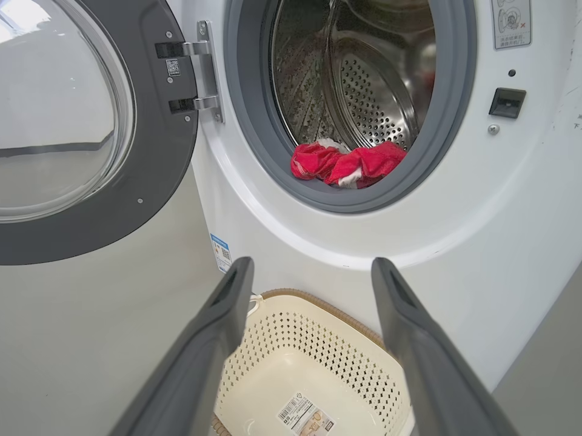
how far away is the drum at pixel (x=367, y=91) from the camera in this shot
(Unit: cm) ~71 cm
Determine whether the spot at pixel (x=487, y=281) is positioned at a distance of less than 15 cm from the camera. no
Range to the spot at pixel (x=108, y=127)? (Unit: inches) ~17 in
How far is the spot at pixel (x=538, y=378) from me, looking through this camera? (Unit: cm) ~49 cm
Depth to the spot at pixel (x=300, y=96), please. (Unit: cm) ~70 cm
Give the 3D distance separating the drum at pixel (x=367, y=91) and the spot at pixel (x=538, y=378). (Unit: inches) ~27 in
